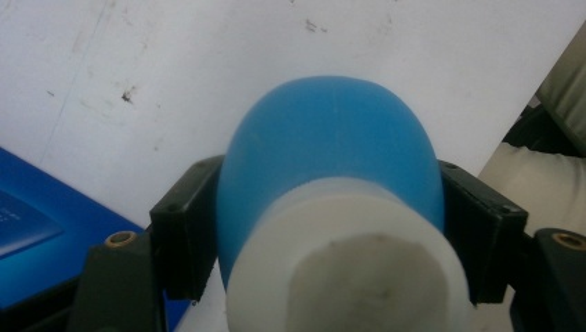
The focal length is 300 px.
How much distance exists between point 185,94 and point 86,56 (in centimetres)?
7.8

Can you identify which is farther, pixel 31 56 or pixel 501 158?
pixel 501 158

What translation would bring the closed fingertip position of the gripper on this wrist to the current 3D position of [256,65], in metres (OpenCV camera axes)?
(-0.036, -0.080, 0.102)

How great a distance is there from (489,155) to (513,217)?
0.586ft

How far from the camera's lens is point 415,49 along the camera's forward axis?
210 mm

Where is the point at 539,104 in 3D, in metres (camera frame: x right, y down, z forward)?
(0.380, -0.096, 0.459)

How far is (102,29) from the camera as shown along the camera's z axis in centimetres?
21.4

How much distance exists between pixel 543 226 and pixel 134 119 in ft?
1.423

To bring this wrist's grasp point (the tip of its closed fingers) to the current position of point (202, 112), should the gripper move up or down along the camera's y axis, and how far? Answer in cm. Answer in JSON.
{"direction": "up", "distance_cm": 4.7}

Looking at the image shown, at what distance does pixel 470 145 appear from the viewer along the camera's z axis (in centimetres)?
22.0

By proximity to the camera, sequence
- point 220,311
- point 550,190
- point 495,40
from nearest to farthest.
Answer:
point 495,40 < point 220,311 < point 550,190

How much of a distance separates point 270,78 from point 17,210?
18.1 centimetres

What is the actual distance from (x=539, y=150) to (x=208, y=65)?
49.8 cm

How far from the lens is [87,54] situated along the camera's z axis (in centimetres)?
21.7

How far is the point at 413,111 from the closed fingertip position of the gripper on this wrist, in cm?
13.8

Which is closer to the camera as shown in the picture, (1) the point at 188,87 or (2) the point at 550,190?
(1) the point at 188,87

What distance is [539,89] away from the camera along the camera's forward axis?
38.5 cm

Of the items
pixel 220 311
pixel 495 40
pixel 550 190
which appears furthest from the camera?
pixel 550 190

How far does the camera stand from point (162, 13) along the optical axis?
211 mm

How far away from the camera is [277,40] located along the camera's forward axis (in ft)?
0.695

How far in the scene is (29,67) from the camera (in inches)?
8.66

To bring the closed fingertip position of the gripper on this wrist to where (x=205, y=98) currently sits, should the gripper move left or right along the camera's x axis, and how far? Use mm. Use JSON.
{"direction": "left", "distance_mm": 74}

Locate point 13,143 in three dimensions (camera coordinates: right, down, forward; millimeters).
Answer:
(-216, -18, 229)

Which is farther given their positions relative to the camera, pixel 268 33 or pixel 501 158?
pixel 501 158

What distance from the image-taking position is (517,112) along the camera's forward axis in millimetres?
215

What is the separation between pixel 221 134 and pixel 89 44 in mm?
115

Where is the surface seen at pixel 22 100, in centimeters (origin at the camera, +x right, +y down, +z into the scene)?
(-20.4, -5.0, 22.4)
